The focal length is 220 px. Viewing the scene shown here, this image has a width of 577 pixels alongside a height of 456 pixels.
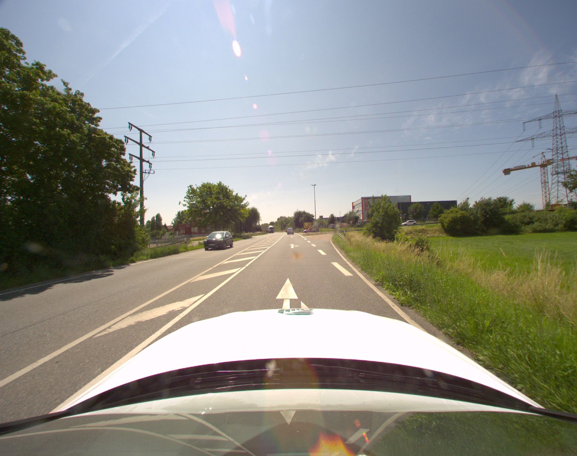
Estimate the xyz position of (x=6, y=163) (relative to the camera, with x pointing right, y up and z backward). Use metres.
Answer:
(-10.61, 2.31, -8.01)

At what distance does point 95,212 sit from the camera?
449 inches

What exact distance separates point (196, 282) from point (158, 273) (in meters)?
2.57

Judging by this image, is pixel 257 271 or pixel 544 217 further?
pixel 544 217

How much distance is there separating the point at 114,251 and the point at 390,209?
44956mm

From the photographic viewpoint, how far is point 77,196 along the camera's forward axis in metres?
10.4

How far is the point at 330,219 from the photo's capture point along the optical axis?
258 ft

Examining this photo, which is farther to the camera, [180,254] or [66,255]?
[180,254]

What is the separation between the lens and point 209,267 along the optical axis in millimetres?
9111

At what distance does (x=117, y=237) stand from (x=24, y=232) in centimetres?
452

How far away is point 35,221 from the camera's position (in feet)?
27.9

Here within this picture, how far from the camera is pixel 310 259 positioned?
1066 centimetres

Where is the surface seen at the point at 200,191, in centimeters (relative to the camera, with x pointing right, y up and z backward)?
(-1883, 706, -4406)

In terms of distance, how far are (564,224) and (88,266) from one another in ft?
252

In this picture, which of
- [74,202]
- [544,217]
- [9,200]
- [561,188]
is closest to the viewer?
[9,200]

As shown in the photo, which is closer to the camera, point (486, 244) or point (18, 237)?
point (18, 237)

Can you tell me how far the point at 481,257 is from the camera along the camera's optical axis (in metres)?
17.8

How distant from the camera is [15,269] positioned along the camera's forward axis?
26.2 feet

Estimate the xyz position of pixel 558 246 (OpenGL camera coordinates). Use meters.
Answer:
(28.01, -2.05, -22.76)

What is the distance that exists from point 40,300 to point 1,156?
6.25 metres

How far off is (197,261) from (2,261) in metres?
6.17

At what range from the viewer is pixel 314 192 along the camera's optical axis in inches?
2351

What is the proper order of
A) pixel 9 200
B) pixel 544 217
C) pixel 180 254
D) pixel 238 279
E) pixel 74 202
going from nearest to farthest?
pixel 238 279
pixel 9 200
pixel 74 202
pixel 180 254
pixel 544 217
